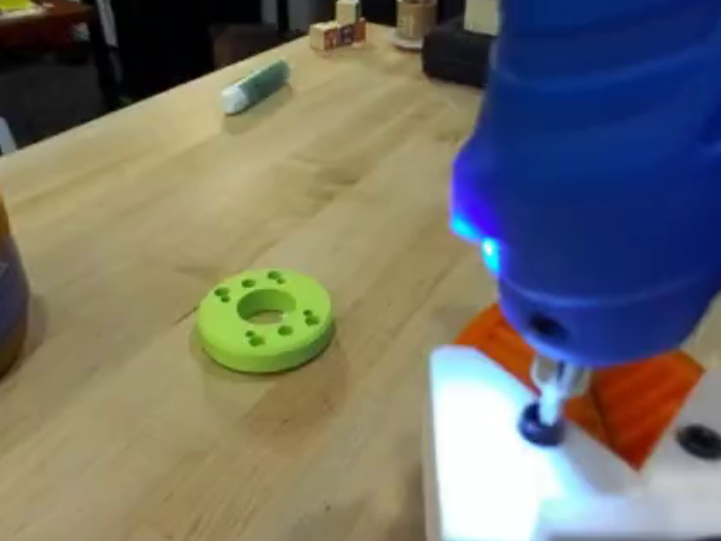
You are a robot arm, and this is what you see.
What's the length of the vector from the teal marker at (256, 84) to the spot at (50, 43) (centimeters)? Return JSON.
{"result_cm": 346.7}
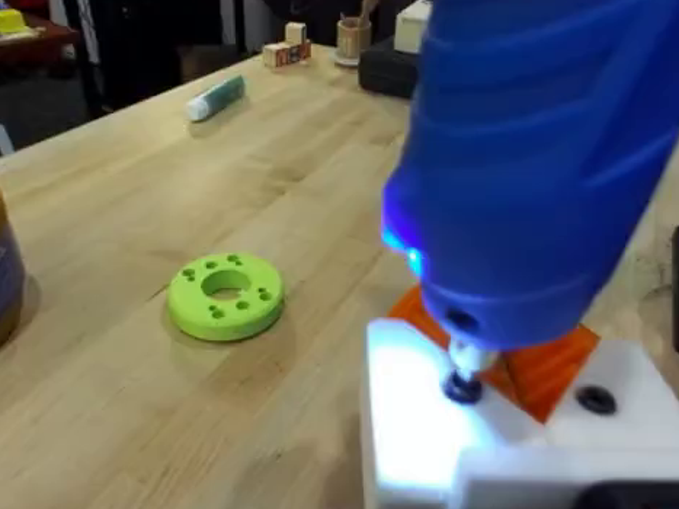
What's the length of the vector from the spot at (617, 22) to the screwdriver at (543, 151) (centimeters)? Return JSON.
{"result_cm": 2.3}
